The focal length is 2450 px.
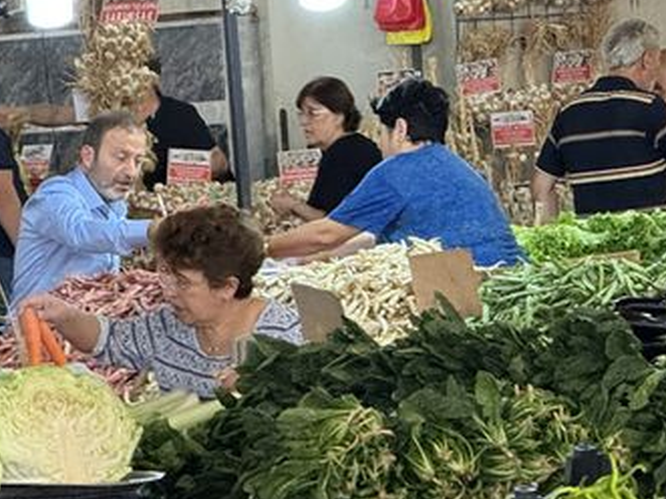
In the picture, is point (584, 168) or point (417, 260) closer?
point (417, 260)

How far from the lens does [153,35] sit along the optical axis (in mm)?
13158

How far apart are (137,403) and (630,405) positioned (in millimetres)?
1519

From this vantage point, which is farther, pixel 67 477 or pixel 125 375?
pixel 125 375

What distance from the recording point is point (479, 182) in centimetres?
957

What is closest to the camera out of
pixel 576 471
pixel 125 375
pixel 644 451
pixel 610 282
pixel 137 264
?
pixel 576 471

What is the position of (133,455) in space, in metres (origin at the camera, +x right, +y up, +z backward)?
(-0.46, -0.48, -5.67)

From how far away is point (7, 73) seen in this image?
13.8 meters

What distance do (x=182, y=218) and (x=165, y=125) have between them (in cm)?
600

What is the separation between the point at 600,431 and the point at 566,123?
5917 mm

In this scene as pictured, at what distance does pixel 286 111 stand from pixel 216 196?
14.3ft

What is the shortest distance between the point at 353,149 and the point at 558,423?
5.88 m

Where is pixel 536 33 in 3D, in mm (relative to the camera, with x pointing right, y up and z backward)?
(1262, 1344, -15319)

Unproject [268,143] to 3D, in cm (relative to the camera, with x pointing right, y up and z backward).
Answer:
(-42, 69, -1612)

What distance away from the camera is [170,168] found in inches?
465

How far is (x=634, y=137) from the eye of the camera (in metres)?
11.2

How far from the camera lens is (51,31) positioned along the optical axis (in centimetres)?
1358

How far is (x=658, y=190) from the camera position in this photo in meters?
11.4

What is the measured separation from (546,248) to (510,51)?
500 centimetres

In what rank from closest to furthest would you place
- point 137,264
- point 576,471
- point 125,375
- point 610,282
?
1. point 576,471
2. point 125,375
3. point 610,282
4. point 137,264

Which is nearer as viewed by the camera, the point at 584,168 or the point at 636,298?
the point at 636,298

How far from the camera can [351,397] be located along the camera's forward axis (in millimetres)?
5507

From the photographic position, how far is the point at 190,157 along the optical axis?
1172 cm
